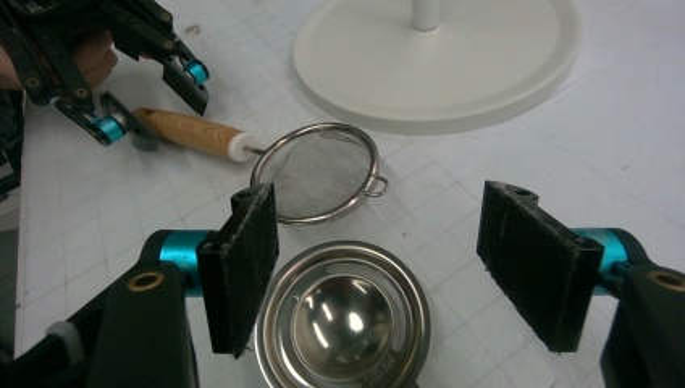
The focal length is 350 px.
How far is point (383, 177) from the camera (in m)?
0.198
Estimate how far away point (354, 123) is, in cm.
22.8
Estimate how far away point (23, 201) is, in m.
0.246
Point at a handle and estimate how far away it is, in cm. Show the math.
Position in the image: (207, 136)
Edges: (188, 146), (196, 116)
Apparent size = √((196 − 188)² + (146 − 116)²) = 31 px
Physical size ≈ 2.0 cm
Depth = focal length × physical size / apparent size = 350 × 2.0 / 31 = 22.6 cm
